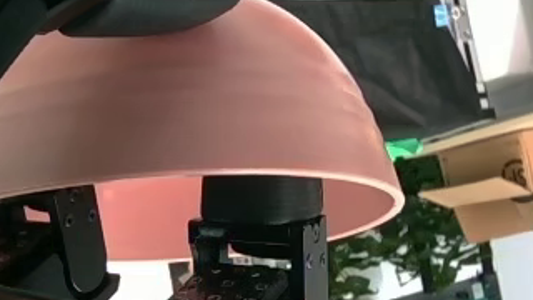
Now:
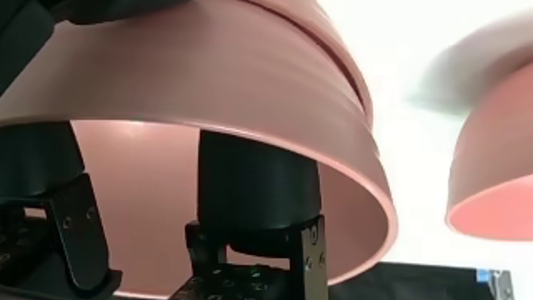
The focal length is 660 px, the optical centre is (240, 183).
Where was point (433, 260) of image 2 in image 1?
out of view
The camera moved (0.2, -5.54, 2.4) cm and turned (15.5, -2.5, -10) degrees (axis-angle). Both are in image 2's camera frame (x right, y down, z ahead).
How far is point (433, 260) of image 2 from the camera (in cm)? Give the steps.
Same point in image 1: out of view, so can't triangulate
Estimated depth: about 60.5 cm
